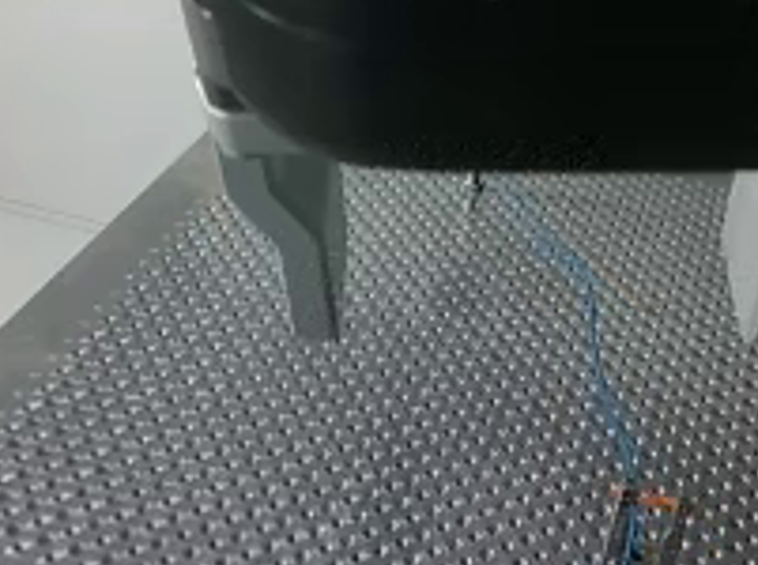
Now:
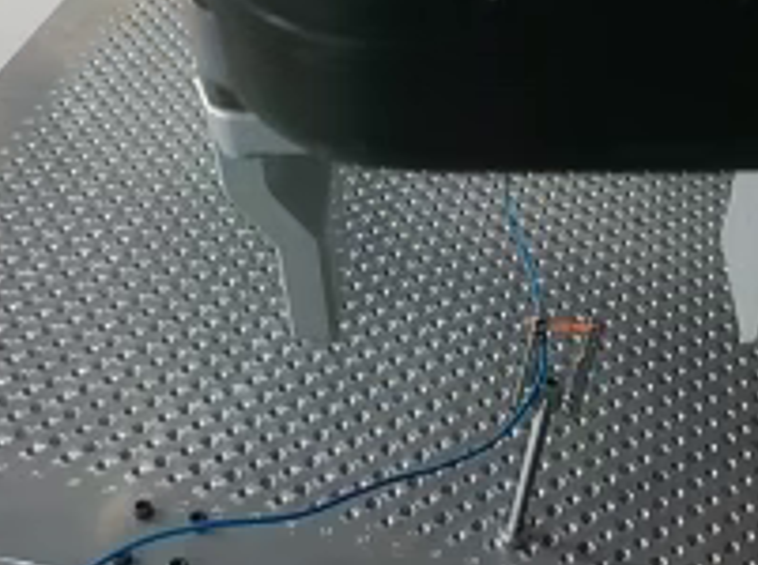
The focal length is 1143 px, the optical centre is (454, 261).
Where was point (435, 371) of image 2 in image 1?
[525, 527]
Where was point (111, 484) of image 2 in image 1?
out of view
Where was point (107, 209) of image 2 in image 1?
[218, 339]
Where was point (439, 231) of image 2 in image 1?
[539, 381]
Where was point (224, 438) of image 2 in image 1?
out of view
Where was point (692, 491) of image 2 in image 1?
out of view
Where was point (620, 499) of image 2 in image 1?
out of view
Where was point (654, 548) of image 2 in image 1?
out of view
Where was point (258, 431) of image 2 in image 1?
out of view
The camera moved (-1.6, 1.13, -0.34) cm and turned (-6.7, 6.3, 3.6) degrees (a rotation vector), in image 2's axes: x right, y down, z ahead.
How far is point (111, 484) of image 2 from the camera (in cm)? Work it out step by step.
In image 1: out of view, so can't triangulate
Estimated depth ≈ 62.4 cm
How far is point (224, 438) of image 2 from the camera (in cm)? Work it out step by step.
In image 1: out of view, so can't triangulate
Estimated depth ≈ 65.6 cm
